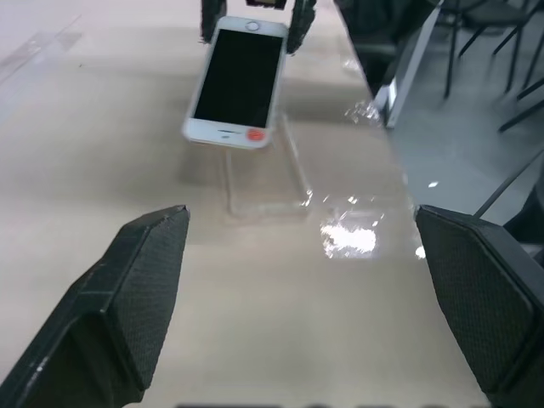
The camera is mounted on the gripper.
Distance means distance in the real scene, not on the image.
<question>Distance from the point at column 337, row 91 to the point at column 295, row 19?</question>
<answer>Around 117mm</answer>
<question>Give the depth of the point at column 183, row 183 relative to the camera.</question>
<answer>Around 241mm</answer>
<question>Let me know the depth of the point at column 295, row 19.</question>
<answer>Around 246mm</answer>
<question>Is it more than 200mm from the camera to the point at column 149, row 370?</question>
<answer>No</answer>
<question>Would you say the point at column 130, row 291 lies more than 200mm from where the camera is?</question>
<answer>No</answer>
